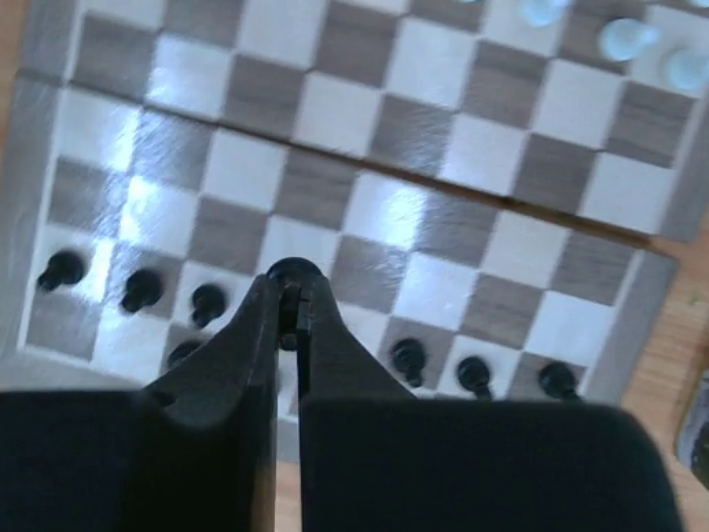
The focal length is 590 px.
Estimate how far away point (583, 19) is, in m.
0.23
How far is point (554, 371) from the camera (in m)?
0.26
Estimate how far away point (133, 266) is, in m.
0.26
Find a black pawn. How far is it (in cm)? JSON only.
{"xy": [63, 272], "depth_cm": 24.9}
